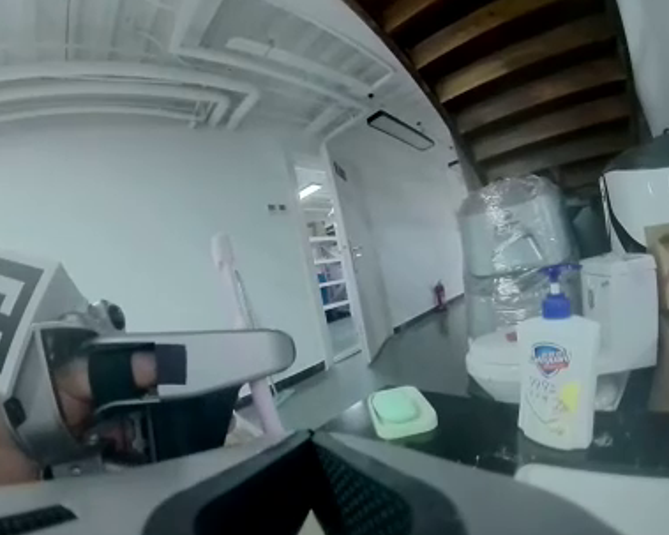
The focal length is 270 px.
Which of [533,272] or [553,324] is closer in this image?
[553,324]

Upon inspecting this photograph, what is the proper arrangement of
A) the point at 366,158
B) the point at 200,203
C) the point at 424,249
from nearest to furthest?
the point at 200,203 → the point at 366,158 → the point at 424,249

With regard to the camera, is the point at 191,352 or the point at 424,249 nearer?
the point at 191,352

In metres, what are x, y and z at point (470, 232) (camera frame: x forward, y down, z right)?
(1.280, -0.189, 0.683)

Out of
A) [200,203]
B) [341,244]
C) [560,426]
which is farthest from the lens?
[341,244]

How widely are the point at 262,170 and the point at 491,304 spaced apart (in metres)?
2.02

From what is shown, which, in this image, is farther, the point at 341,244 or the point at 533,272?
the point at 341,244

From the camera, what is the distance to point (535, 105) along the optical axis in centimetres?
137.8

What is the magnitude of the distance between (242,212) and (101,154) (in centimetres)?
112.1

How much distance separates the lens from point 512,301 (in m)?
1.11

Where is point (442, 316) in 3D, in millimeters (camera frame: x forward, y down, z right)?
(3297, 619, 1404)

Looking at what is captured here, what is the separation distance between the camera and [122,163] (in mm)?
1519

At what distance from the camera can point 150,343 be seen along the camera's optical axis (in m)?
0.11

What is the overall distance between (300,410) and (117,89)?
2412mm

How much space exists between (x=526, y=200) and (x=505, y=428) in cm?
114.8

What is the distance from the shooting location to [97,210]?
1377mm

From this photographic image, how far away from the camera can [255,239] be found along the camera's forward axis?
2088 millimetres

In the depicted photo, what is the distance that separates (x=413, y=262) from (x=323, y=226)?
132.9 centimetres

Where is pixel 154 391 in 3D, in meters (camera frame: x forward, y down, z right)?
(0.107, 0.059, -0.089)

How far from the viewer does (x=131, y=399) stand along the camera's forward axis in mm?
101

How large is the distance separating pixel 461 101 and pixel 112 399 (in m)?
2.15

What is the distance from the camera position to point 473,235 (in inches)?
49.62

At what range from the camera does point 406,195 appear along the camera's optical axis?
3671mm
